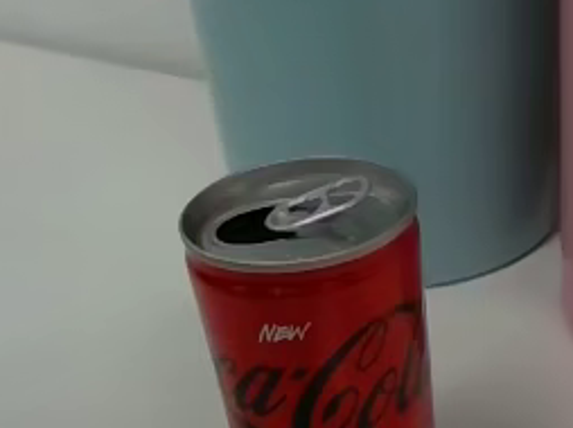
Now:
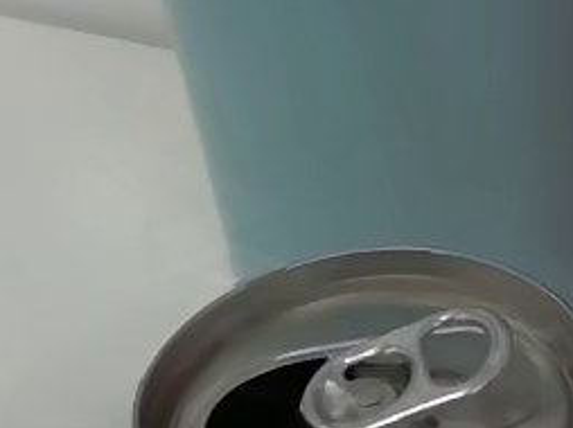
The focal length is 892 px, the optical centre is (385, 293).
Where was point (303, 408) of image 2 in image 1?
[266, 222]
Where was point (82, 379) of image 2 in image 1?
[128, 306]
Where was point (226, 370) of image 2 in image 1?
[230, 209]
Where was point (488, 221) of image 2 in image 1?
[423, 192]
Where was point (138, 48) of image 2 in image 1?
[174, 81]
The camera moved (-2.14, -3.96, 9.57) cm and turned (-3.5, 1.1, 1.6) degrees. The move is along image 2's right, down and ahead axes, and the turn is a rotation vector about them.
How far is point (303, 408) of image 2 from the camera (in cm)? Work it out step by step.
Match in image 1: (266, 222)
Lens distortion: small
Corrected for the turn = (266, 222) rotated by (3.5, -1.1, -1.6) degrees = (245, 170)
Shift in y = 170 - 408 = -238 px
Pixels from centre = 170 - 293 = -123 px
Depth = (focal length × move down - pixels from centre × move ahead) / shift = (892 × (-3.96) - (-123) × 9.57) / (-238) = (-3532.32 - (-1177.11)) / (-238) = -2355.21 / (-238) = 9.9 cm
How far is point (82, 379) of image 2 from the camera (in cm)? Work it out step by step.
Match in image 1: (128, 306)
Lens distortion: small
Corrected for the turn = (128, 306) rotated by (3.5, -1.1, -1.6) degrees = (109, 259)
Shift in y = 259 - 379 = -120 px
Pixels from centre = 259 - 293 = -34 px
Depth = (focal length × move down - pixels from centre × move ahead) / shift = (892 × (-3.96) - (-34) × 9.57) / (-120) = (-3532.32 - (-325.38)) / (-120) = -3206.94 / (-120) = 26.7 cm
